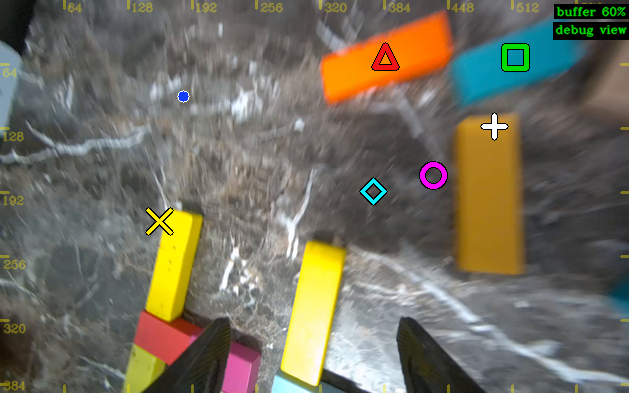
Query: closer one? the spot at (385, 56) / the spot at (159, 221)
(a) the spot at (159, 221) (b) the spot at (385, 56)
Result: (b)
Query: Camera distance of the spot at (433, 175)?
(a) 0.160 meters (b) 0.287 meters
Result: (a)
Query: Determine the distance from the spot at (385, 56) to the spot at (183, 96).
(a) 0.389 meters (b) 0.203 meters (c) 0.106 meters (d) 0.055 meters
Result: (b)
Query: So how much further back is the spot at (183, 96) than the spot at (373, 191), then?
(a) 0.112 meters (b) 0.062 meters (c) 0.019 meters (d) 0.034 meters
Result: (b)
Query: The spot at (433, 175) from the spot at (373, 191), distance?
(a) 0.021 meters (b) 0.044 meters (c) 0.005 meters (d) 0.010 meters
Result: (b)
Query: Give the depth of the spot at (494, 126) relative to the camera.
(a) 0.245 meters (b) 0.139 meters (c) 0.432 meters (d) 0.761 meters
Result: (b)
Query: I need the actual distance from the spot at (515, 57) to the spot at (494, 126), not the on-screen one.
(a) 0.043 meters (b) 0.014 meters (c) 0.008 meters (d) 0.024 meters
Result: (a)
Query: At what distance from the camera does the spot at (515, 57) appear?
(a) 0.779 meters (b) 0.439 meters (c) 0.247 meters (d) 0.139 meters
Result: (d)
